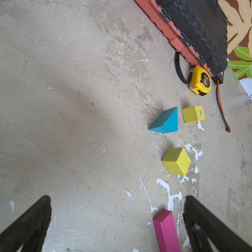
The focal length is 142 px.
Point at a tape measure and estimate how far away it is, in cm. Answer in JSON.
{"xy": [199, 80], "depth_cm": 31.4}
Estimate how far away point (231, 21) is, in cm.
44.8
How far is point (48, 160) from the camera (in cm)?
14.9
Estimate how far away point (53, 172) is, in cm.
15.0
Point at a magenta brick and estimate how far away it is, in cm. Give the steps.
Position in the image: (166, 231)
Edge pixels: (156, 234), (176, 229)
Size in pixels = √((176 − 156)² + (234 − 229)²) = 21 px
Real size ≈ 3.2 cm
Distance = focal length × real size / size in pixels = 142 × 3.2 / 21 = 21.6 cm
